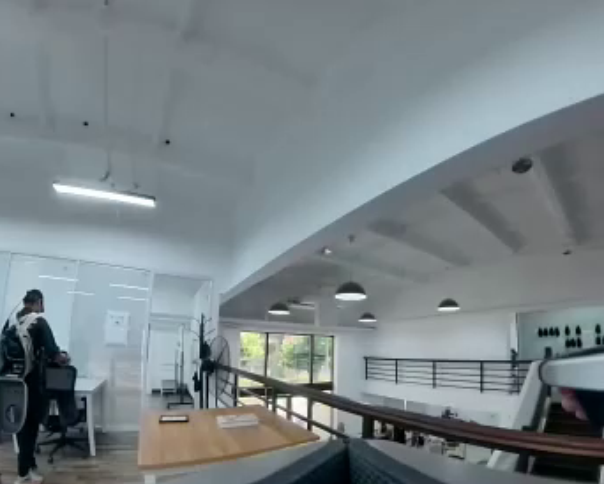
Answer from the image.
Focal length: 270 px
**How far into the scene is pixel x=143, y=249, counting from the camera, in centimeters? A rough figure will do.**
Around 383cm.

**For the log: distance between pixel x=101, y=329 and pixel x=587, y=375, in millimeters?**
Roughly 4293mm.

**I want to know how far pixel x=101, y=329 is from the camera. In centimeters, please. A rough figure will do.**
Estimated at 311cm.

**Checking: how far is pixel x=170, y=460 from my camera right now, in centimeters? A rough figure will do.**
I'd estimate 92cm.

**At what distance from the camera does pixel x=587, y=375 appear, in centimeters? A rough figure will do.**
Estimated at 11cm.

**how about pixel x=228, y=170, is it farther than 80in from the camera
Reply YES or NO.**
YES.

